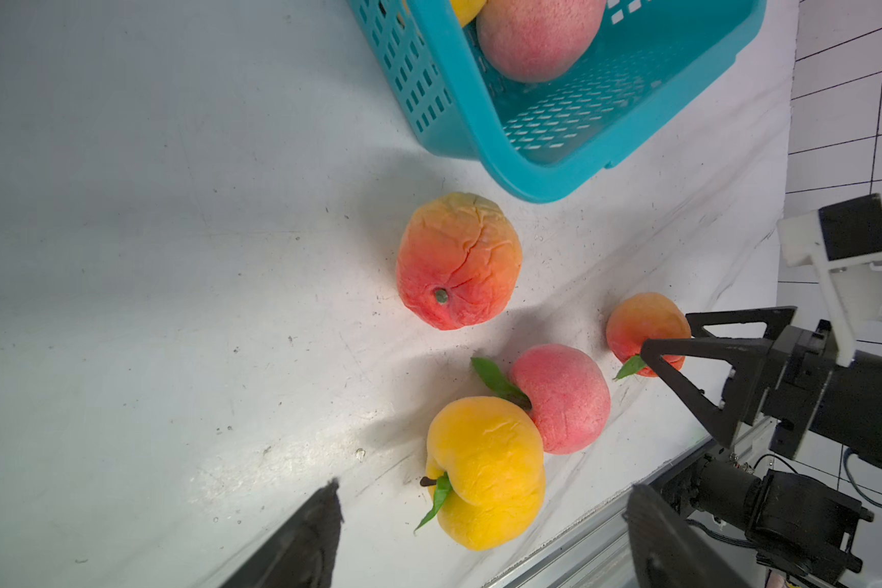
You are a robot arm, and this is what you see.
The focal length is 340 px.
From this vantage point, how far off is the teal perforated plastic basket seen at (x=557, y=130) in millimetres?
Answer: 176
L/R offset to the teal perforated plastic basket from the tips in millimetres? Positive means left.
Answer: -44
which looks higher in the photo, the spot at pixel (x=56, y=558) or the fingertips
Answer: the fingertips
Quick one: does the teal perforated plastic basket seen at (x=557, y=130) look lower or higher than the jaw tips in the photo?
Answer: higher
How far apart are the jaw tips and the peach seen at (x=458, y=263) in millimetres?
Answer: 98
